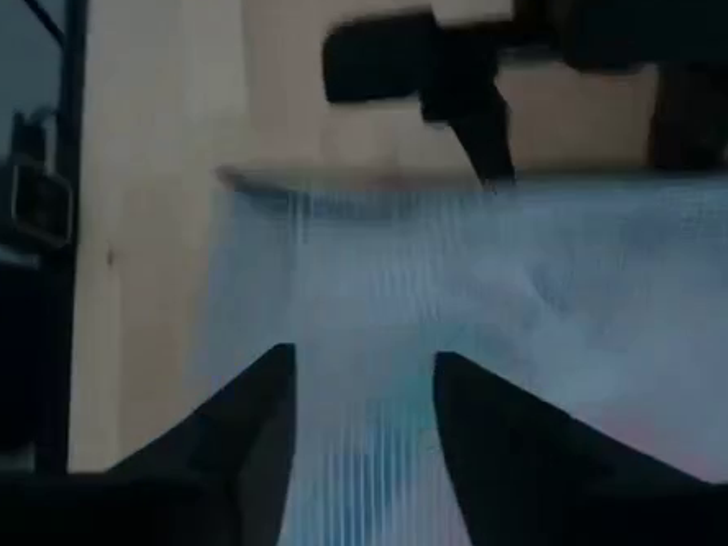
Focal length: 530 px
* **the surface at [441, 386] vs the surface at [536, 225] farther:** surface at [536, 225]
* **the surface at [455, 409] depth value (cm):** 9
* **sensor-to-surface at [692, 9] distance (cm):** 14
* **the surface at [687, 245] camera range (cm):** 27
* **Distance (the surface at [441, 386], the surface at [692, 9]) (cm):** 12
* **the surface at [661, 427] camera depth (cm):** 25
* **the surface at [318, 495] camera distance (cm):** 25
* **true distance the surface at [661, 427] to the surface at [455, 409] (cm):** 20
